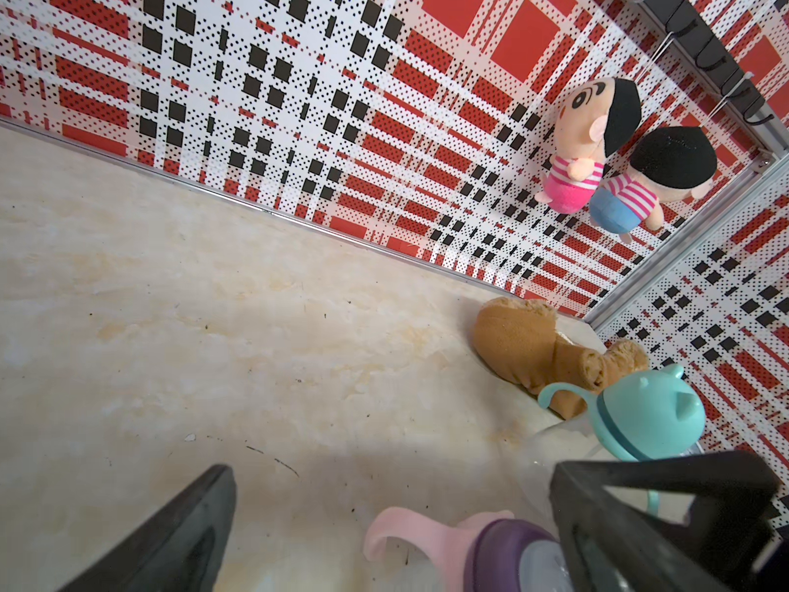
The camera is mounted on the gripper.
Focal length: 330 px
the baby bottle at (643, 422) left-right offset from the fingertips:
21cm right
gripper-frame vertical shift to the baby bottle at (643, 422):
13cm down
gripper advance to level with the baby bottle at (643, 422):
14cm
